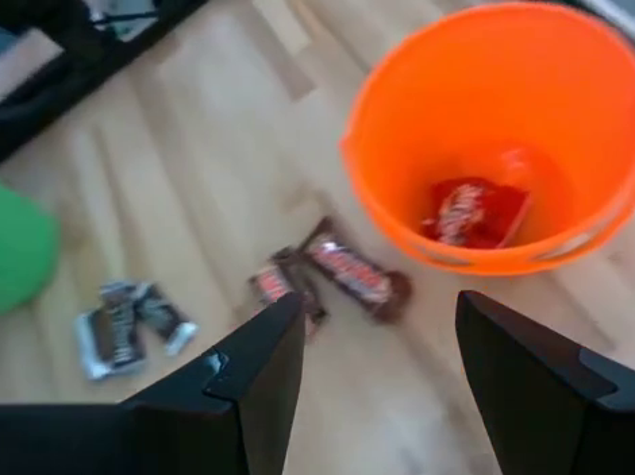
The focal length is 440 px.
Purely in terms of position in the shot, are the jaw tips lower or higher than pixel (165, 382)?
higher
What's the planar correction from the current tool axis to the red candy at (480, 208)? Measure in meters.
right: 0.078, down: 0.030
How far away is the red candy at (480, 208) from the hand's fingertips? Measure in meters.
0.215
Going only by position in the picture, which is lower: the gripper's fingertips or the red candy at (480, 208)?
the gripper's fingertips
